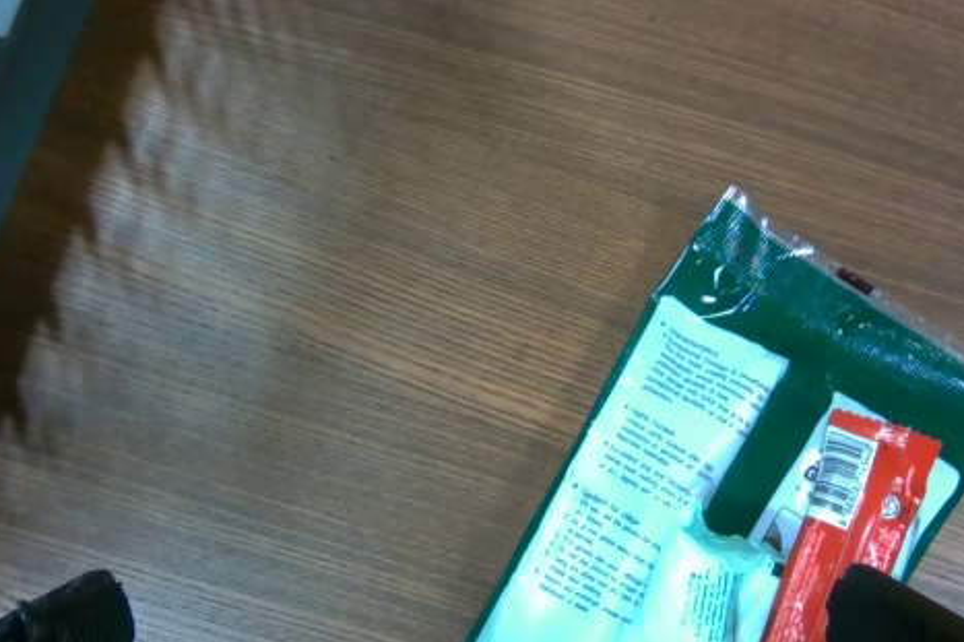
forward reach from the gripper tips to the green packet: 0.155 metres
